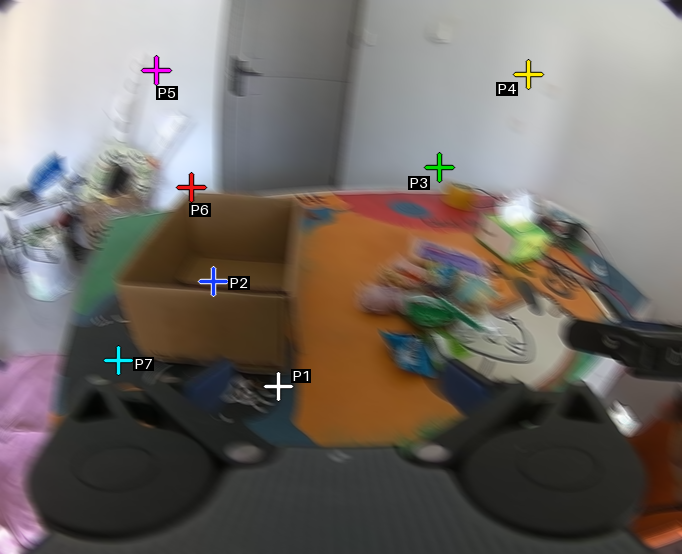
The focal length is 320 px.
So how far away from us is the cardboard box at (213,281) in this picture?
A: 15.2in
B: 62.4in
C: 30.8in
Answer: A
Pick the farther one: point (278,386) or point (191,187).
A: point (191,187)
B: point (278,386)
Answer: A
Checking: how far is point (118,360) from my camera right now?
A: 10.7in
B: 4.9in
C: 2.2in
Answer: A
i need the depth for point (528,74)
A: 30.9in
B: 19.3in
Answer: A
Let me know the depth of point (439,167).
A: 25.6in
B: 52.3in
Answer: B
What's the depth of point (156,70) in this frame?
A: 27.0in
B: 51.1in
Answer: B
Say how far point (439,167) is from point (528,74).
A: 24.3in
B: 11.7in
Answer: A
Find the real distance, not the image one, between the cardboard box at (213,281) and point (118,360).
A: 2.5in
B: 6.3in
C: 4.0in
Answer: B
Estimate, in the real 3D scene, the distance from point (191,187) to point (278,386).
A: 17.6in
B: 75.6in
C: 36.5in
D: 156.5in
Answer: B
